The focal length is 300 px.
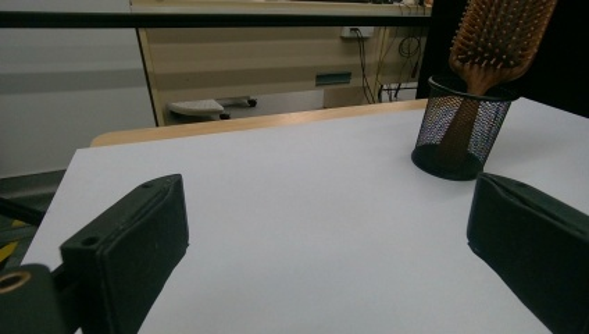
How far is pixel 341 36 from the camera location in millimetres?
1498

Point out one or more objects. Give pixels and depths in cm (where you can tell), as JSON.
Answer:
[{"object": "black mesh cup", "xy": [456, 127]}, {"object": "wooden hairbrush", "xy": [498, 39], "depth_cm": 31.7}]

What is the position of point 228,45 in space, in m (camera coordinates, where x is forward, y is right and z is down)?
(1.329, -0.288, -0.536)

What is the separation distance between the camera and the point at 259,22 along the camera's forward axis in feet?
3.426

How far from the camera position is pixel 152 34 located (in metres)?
1.189

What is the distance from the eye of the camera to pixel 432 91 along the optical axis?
1.074ft

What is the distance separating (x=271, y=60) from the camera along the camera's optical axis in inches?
56.85

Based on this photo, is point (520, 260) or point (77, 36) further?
point (77, 36)

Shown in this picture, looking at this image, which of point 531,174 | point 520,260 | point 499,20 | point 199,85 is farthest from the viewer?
point 199,85

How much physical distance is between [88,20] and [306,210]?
934 mm

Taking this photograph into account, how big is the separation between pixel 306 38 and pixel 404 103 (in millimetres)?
975

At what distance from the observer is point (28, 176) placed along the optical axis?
1.222 metres

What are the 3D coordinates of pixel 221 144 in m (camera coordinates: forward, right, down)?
(0.391, -0.093, -0.029)

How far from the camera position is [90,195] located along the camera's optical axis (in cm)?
28.6

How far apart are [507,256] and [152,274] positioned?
0.090 metres

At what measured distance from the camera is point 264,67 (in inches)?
56.94

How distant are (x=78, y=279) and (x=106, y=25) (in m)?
1.045

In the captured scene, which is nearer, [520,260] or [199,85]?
[520,260]
